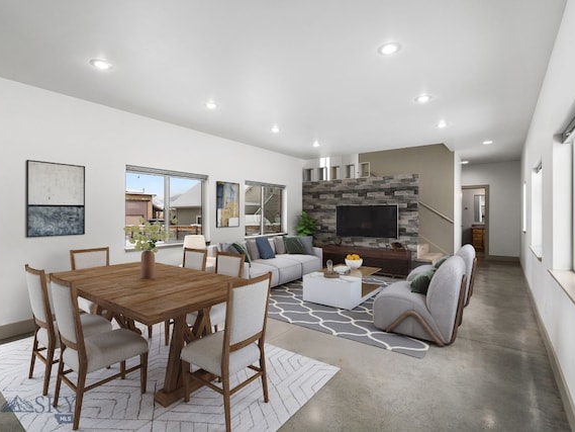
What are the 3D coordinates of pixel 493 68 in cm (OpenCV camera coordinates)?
(197, -141, 309)

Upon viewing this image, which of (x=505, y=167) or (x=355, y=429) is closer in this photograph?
(x=355, y=429)

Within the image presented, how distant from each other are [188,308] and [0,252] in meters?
2.71

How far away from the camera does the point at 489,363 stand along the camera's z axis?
9.32 feet

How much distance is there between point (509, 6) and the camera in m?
2.17

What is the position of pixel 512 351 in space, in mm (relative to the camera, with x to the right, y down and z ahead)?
(2150, 1296, 3092)

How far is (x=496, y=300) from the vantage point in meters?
4.86

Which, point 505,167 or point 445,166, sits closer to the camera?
point 445,166

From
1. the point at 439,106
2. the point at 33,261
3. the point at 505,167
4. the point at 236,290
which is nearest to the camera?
the point at 236,290

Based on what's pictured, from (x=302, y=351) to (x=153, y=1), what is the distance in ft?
10.0

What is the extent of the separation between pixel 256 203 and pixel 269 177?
2.15 ft

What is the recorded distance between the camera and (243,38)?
8.23ft

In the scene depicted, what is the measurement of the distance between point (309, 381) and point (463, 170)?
28.5 feet

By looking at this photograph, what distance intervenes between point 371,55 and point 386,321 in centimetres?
267

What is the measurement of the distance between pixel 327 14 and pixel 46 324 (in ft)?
9.49

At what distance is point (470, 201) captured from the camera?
1038 centimetres

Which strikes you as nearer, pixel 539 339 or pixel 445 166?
pixel 539 339

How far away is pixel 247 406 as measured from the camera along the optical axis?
7.07 feet

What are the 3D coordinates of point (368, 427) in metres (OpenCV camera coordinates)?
(0.50, 1.32, 1.98)

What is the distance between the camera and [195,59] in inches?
112

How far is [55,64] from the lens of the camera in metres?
2.89

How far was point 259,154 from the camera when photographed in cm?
668

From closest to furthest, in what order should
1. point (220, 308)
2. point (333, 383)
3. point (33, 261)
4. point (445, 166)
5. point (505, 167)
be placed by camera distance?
point (333, 383) < point (220, 308) < point (33, 261) < point (445, 166) < point (505, 167)
